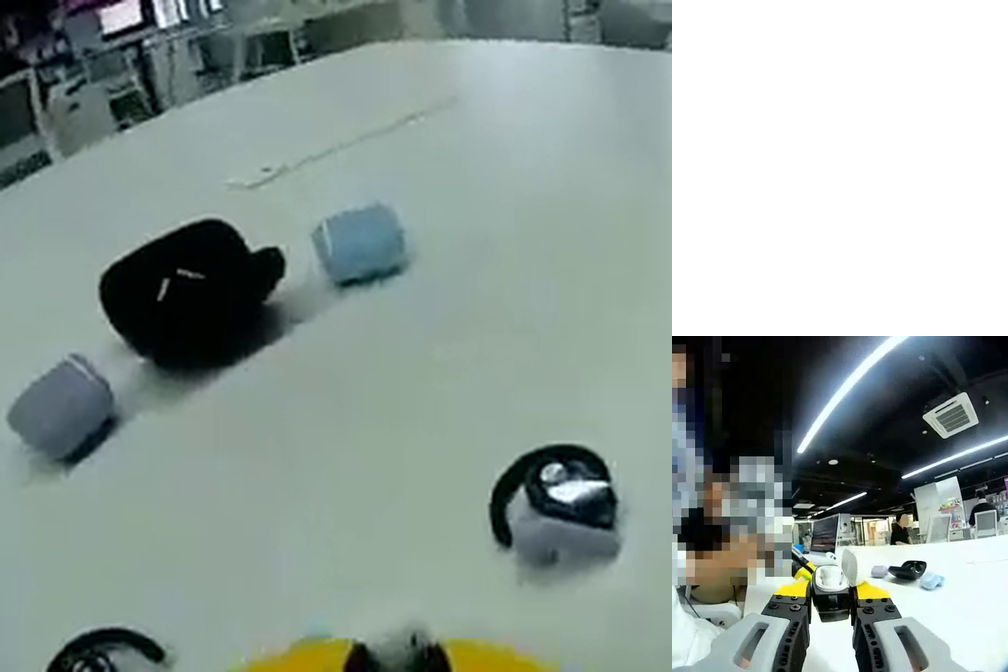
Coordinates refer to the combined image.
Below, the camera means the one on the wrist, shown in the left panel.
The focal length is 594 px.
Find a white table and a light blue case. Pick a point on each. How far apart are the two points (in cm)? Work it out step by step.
White table: pixel (661, 268), depth ≈ 29.8 cm
Light blue case: pixel (361, 243), depth ≈ 32.5 cm
Offset across the image ≈ 16.5 cm
Depth offset = 32.5 - 29.8 = 2.7 cm
Total distance = √(offset across the image² + depth offset²) = √(16.5² + 2.7²) = 16.7 cm
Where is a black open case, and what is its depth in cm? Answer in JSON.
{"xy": [186, 291], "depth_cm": 27.9}
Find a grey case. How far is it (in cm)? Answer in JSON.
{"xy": [60, 408], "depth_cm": 24.5}
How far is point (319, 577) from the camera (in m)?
0.186
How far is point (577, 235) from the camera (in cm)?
34.2
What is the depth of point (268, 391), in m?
0.269
